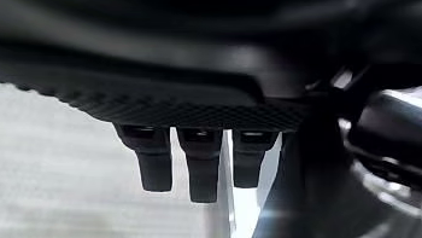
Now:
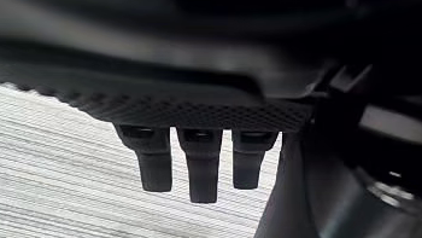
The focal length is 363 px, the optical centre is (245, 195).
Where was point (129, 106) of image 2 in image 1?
on the gripper
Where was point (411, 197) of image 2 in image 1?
on the gripper
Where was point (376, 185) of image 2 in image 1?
on the gripper
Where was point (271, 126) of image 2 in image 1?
on the gripper
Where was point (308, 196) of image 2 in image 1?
on the gripper
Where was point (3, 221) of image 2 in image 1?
out of view
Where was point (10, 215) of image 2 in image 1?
out of view
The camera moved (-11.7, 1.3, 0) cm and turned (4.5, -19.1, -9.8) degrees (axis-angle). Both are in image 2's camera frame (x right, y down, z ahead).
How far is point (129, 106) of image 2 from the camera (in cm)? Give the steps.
Same point in image 1: it moves with the camera, so can't triangulate
Estimated depth: about 7.4 cm
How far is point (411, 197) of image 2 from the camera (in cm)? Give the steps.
Same point in image 1: it moves with the camera, so can't triangulate
Estimated depth: about 5.9 cm
